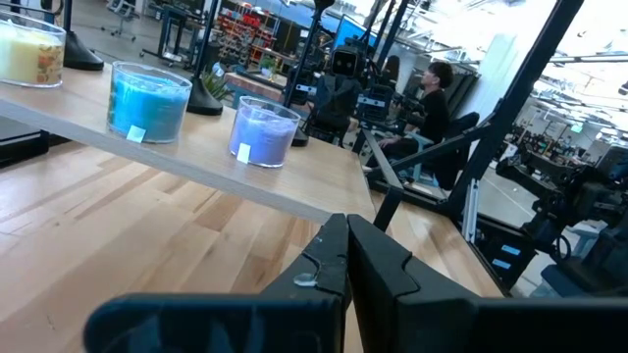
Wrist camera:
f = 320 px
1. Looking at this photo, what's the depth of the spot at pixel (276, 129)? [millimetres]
It's about 257 millimetres away.
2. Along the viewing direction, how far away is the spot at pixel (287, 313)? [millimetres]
It's roughly 35 millimetres from the lens.
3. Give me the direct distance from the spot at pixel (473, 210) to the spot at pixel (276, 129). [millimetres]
Estimated: 580 millimetres.
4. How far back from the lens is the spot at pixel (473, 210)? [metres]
The depth is 0.687 metres.
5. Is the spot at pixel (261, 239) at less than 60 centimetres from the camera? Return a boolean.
true
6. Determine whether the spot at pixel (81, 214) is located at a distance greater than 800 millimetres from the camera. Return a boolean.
false
